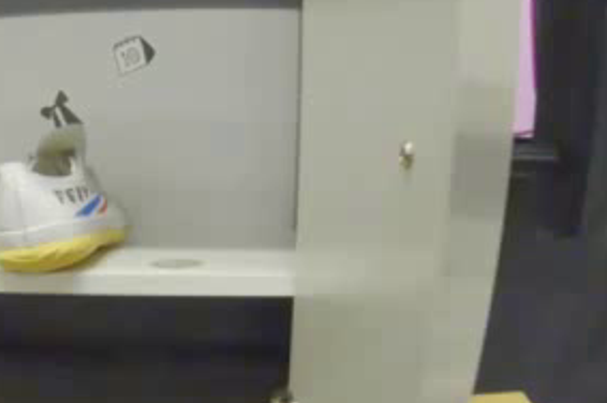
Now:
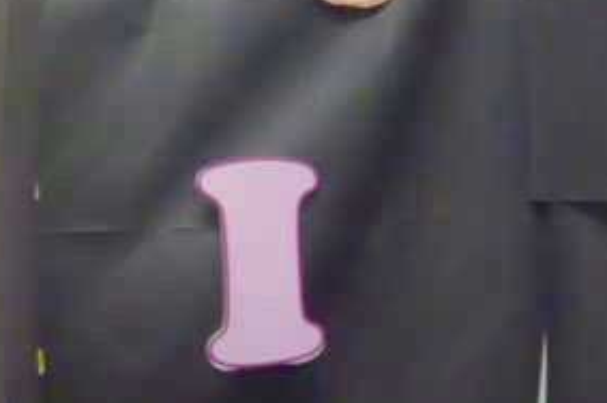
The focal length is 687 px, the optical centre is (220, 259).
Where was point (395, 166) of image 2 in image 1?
out of view
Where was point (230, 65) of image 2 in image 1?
out of view
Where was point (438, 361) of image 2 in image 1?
out of view
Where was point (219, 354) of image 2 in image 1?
hidden
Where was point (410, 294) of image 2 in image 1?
out of view
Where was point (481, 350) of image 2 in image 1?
out of view
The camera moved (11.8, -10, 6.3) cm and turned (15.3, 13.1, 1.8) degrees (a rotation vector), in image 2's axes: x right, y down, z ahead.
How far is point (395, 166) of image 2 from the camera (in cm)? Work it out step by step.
In image 1: out of view, so can't triangulate
Estimated depth: about 97.8 cm
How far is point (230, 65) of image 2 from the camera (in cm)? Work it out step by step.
In image 1: out of view, so can't triangulate
Estimated depth: about 93.5 cm
